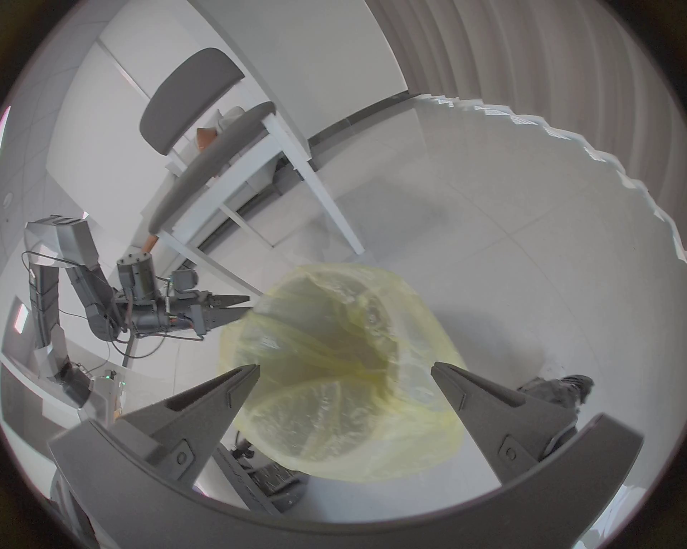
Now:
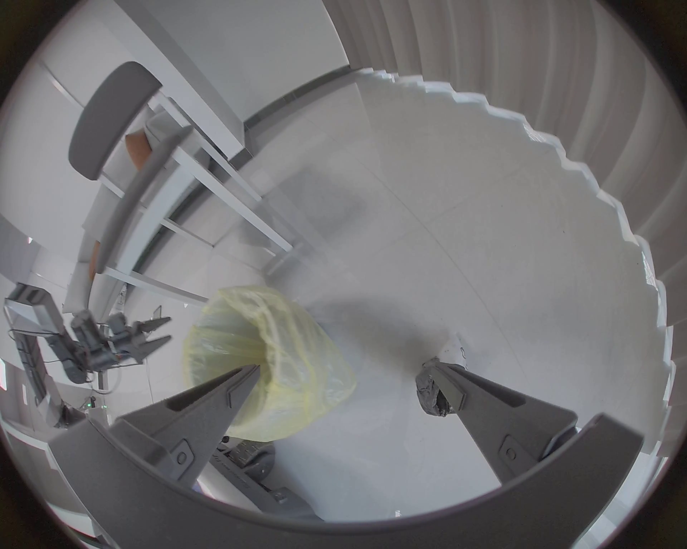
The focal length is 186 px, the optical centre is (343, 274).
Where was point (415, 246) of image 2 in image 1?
[504, 256]
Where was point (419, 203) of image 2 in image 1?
[503, 214]
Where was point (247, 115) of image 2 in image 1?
[311, 134]
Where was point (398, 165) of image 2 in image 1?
[474, 178]
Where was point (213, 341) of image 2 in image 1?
[272, 333]
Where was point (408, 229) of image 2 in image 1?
[495, 238]
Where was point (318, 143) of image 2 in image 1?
[387, 157]
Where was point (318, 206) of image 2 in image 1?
[393, 213]
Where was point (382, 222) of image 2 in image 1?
[466, 231]
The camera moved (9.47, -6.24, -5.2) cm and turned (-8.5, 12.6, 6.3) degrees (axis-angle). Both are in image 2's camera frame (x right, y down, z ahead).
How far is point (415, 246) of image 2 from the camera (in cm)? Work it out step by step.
Same point in image 1: (504, 256)
Lens distortion: too large to triangulate
Estimated depth ≈ 45.5 cm
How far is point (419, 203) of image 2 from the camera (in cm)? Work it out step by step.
Same point in image 1: (503, 214)
Lens distortion: too large to triangulate
Estimated depth ≈ 49.4 cm
